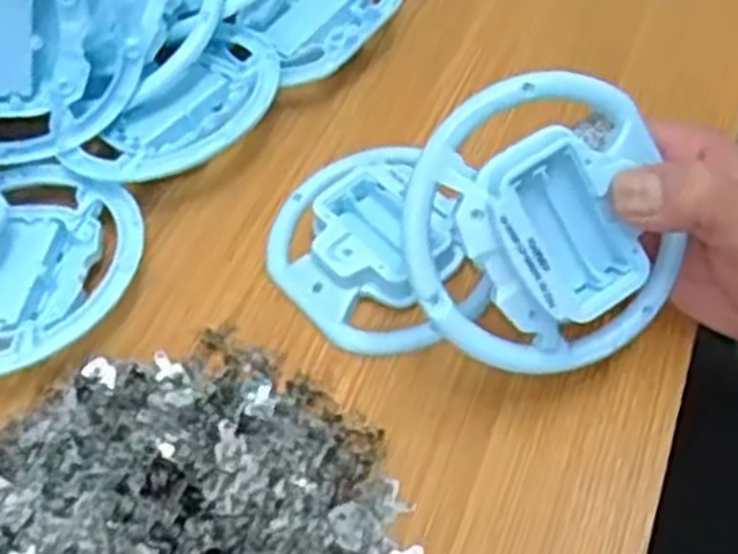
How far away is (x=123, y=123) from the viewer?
1.517ft

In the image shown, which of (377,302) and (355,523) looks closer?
(355,523)

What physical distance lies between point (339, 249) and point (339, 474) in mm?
93

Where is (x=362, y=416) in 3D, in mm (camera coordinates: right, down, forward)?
(-1, 52, 381)

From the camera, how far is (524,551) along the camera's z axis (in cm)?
34.4

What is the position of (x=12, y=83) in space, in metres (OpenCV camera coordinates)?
(-0.151, -0.085, 0.430)

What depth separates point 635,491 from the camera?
0.353m

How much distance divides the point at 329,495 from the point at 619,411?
11.4 cm

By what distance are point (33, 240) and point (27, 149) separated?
4.0 centimetres

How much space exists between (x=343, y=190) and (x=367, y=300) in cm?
5.1

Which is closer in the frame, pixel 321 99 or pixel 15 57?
pixel 15 57

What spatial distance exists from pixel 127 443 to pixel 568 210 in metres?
0.171

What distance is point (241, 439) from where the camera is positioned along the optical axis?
35.7cm

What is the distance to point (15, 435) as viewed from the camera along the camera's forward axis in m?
0.377

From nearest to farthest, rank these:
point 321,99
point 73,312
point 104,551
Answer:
point 104,551 → point 73,312 → point 321,99

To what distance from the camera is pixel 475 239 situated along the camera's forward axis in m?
0.319

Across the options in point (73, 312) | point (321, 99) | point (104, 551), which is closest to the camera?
point (104, 551)

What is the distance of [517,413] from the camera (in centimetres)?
37.8

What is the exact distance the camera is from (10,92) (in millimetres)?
432

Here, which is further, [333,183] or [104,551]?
[333,183]

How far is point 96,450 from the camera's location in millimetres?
356

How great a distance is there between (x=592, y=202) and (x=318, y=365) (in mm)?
139

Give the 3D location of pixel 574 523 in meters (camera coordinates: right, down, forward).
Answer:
(0.075, 0.087, 0.348)
